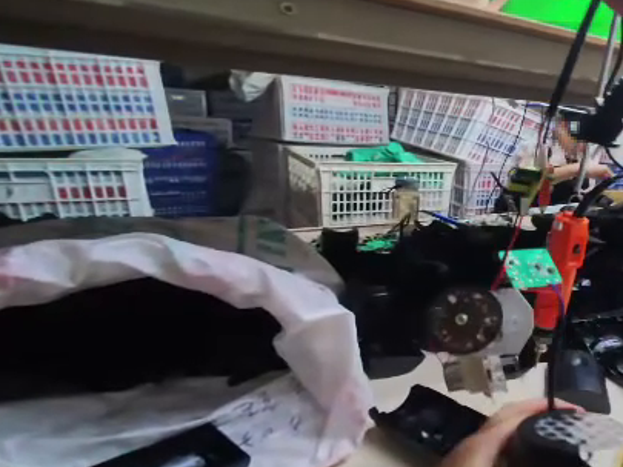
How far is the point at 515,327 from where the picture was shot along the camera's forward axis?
0.236m

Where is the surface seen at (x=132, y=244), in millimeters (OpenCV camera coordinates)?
(-129, 11, 463)

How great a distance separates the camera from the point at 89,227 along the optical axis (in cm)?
78.0

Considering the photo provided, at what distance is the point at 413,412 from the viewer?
545 mm

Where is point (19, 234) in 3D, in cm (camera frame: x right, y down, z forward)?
(-30.6, -0.1, 71.6)

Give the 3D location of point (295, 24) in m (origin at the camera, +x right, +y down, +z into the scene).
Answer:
(-0.009, -0.196, 0.368)

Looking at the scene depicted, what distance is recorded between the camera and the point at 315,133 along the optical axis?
2.733 metres

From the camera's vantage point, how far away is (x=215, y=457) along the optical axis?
521 mm

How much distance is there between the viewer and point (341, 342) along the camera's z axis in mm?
496

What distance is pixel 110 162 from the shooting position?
1836mm

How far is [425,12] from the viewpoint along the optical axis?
1.177 ft

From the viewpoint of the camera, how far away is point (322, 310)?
486mm
